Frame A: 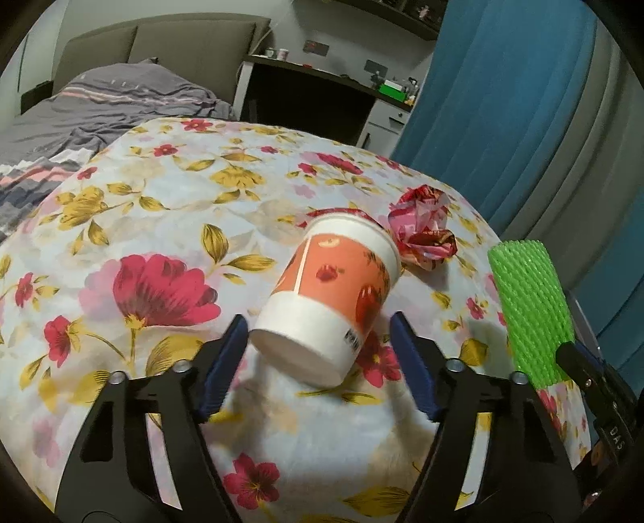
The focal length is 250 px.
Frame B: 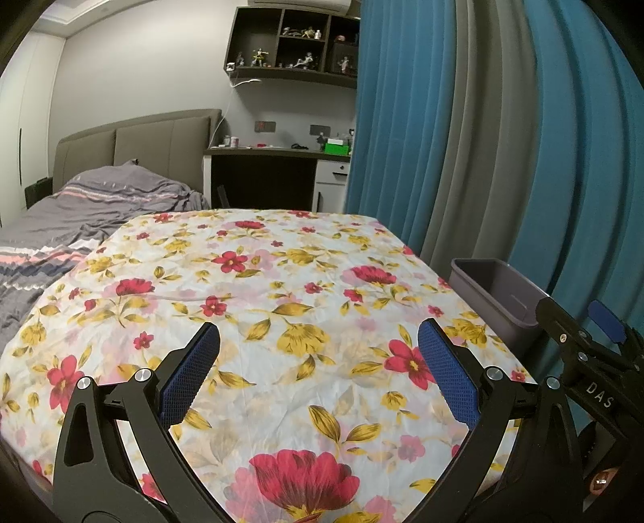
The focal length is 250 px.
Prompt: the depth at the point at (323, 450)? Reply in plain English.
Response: Its depth is about 16.2cm.

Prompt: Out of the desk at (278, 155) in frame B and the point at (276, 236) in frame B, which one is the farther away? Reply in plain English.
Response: the desk at (278, 155) in frame B

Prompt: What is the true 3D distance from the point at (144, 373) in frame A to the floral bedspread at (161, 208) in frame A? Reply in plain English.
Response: That's roughly 15.1cm.

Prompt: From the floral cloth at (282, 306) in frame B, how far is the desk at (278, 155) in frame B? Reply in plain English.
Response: It comes to 126.7cm.

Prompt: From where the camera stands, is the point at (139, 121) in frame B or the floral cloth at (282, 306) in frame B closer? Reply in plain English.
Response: The floral cloth at (282, 306) in frame B is in front.

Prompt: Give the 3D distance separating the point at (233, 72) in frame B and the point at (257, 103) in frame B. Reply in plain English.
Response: It comes to 36.9cm.

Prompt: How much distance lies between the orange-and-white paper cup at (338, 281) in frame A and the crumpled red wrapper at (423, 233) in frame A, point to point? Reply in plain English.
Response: Close to 14.4cm.

